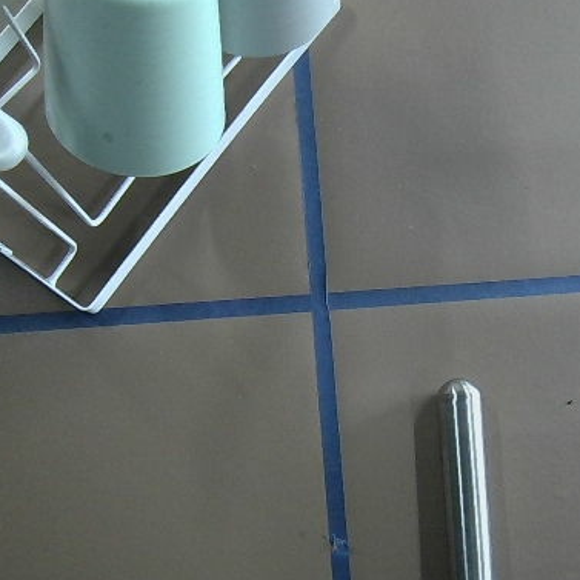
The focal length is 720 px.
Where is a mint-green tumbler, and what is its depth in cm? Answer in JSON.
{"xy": [133, 57], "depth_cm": 25.9}
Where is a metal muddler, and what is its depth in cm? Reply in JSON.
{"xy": [460, 416], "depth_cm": 38.1}
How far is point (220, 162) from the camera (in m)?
0.397
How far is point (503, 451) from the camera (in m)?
0.398
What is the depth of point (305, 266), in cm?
39.6
